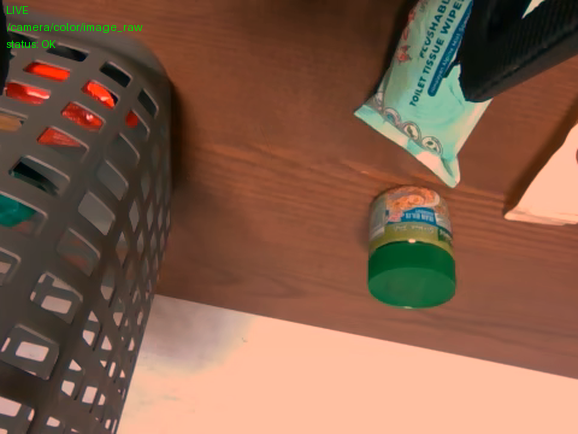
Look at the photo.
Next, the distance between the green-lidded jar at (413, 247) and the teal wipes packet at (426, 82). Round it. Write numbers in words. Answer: five inches
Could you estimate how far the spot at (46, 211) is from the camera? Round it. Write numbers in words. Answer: seven inches
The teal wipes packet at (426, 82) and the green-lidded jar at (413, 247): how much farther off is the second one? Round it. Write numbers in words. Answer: three inches
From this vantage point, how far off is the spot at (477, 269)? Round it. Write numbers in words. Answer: seventeen inches
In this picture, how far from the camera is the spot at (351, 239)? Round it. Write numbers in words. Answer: sixteen inches
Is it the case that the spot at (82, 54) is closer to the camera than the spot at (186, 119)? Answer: yes
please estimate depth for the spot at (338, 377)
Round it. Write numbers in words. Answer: twenty-two inches
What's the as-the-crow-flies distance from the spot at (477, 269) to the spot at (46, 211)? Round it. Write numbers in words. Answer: sixteen inches
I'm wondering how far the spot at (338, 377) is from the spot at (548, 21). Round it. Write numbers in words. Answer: twenty-two inches
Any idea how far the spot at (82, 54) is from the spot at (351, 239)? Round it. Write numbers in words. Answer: eleven inches
